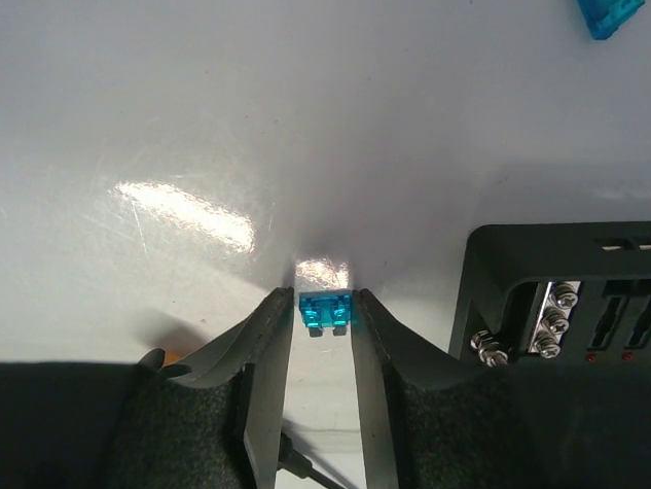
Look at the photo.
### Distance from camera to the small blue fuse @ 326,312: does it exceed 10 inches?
no

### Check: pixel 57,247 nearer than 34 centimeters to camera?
yes

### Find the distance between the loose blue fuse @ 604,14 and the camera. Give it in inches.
4.0 inches

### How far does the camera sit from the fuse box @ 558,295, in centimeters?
11.9 centimeters

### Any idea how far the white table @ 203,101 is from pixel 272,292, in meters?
0.063 meters

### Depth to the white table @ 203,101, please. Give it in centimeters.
11.6 centimeters

